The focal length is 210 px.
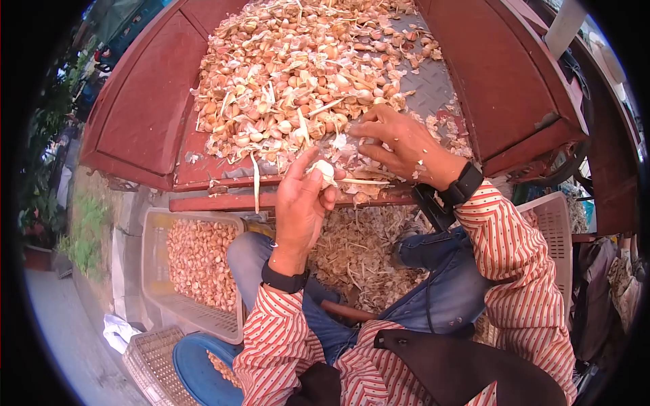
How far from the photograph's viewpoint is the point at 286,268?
250 mm

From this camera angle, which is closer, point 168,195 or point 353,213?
point 353,213

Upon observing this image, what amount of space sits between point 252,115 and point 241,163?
0.309ft

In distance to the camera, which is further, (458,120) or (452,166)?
(458,120)

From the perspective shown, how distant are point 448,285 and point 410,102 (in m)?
0.343

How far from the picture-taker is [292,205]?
9.45 inches

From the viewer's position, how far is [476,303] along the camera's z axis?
25.9cm

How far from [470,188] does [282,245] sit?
0.764ft

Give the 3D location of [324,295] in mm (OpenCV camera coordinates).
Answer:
(-42, 265, 595)

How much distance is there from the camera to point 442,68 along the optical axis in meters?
0.351

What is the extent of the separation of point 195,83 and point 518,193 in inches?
49.20

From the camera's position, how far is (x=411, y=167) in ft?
0.726

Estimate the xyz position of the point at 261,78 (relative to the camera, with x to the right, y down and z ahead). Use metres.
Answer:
(-0.163, -0.279, 0.361)

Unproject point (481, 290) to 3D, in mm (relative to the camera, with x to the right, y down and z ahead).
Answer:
(226, 129, 251)

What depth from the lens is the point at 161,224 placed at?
67.7 centimetres

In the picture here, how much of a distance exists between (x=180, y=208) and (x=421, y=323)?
0.520 metres

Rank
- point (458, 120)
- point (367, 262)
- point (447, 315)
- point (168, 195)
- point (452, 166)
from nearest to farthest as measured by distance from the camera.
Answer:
point (452, 166) < point (447, 315) < point (458, 120) < point (367, 262) < point (168, 195)

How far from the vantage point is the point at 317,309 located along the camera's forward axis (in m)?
0.419

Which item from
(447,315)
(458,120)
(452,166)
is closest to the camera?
(452,166)

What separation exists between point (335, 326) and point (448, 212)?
0.322 m

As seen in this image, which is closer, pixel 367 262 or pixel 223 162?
pixel 223 162

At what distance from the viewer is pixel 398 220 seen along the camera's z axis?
0.672 metres

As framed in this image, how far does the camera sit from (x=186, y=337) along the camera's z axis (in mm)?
439
